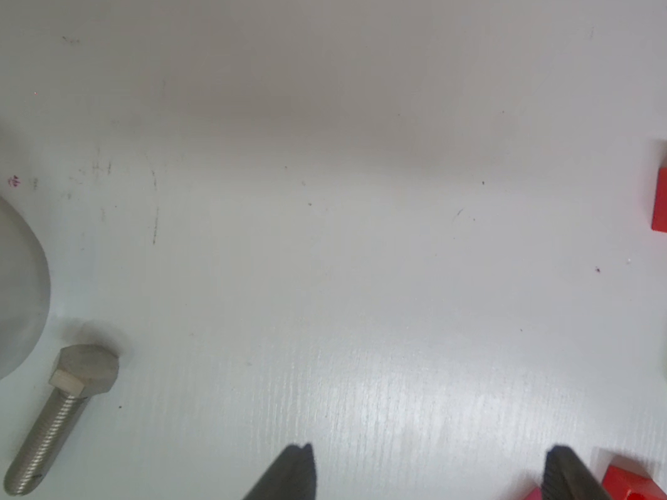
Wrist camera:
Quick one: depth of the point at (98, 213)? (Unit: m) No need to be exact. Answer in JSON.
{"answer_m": 0.21}
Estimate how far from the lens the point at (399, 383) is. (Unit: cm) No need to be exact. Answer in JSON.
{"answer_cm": 22}
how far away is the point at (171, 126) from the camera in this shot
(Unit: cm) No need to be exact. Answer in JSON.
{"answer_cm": 21}
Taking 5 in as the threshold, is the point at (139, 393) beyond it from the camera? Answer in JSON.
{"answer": true}
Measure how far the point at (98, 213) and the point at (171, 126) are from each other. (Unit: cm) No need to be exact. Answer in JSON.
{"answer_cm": 5}
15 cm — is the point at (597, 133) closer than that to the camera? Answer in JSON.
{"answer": false}
